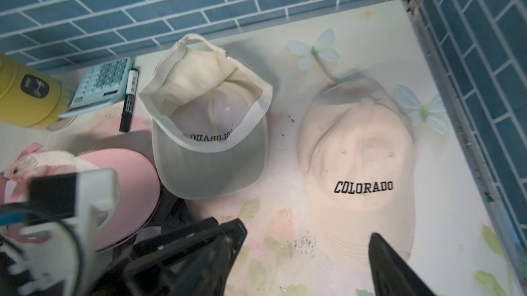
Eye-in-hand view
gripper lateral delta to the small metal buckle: left: 12.2 cm
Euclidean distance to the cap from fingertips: 22.3 cm
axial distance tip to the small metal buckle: 32.7 cm
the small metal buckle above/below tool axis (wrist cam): up: 2.7 cm
